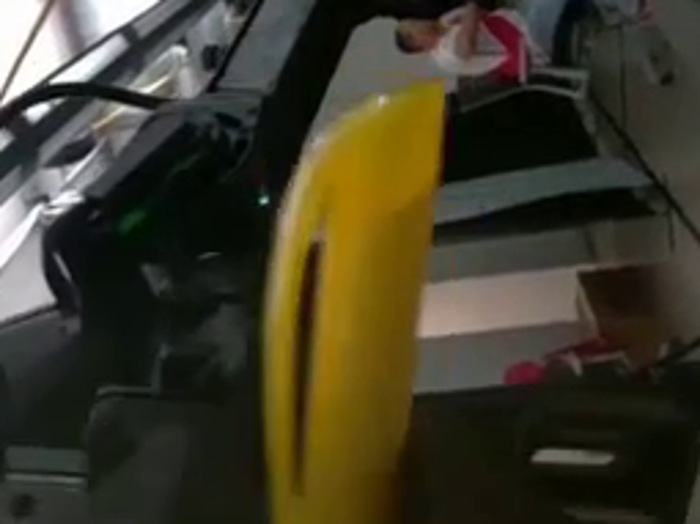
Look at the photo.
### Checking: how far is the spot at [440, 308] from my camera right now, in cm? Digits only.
630.7

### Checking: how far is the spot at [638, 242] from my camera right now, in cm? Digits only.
598.8

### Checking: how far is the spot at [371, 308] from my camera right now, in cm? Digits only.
9.7

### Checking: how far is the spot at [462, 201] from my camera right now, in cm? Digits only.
598.4

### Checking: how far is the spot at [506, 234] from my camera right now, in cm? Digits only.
603.9

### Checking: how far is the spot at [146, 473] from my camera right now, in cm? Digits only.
8.5

